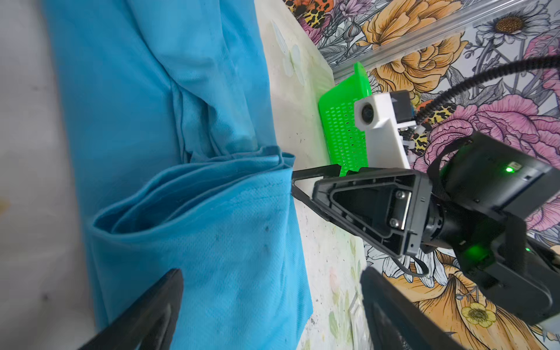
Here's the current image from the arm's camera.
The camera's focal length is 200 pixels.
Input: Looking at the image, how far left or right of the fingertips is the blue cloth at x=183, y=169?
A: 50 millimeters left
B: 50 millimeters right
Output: A
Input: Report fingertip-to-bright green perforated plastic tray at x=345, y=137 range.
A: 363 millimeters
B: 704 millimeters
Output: A
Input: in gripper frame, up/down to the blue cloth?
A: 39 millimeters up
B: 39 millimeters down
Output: A
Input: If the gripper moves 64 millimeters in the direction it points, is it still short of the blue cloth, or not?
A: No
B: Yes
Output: A
